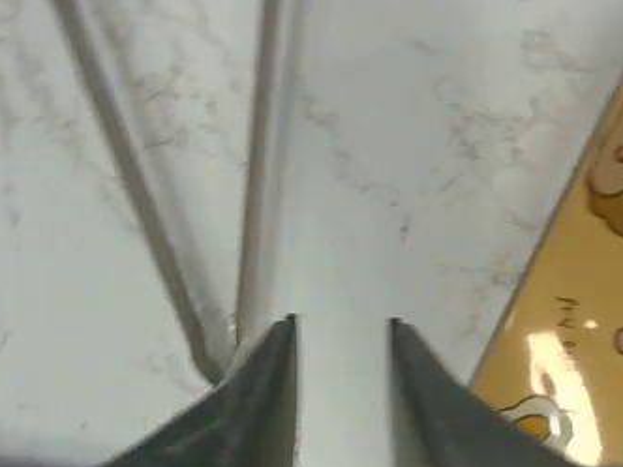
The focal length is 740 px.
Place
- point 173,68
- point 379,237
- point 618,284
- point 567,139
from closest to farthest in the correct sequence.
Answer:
point 618,284 → point 567,139 → point 379,237 → point 173,68

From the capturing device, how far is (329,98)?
1.141ft

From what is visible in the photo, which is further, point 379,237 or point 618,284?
point 379,237

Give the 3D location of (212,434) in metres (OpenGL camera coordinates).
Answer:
(-0.012, -0.025, -0.090)

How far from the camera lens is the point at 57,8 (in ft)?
1.266

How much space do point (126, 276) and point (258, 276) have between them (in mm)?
70

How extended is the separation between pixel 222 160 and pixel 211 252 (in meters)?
0.045

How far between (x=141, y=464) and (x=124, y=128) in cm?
31.3

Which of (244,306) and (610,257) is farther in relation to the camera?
(244,306)

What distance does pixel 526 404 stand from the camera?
0.873 ft

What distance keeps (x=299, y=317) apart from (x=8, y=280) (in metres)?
0.159

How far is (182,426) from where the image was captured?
9.6 cm

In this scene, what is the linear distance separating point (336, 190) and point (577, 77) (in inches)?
4.70

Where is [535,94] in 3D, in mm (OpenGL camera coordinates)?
(100, 62, -323)

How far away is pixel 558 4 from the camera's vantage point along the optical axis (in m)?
0.321

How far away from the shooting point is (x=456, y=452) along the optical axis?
83mm

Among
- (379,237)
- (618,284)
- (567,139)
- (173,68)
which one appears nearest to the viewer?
(618,284)

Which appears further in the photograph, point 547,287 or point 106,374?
point 106,374

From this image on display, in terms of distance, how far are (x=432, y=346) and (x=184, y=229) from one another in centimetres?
13.3

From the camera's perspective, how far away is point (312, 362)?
34.9 cm

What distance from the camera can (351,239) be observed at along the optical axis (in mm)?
344

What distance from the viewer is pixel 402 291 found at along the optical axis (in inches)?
13.30

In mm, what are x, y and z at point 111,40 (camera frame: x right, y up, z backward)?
(-101, 98, -378)
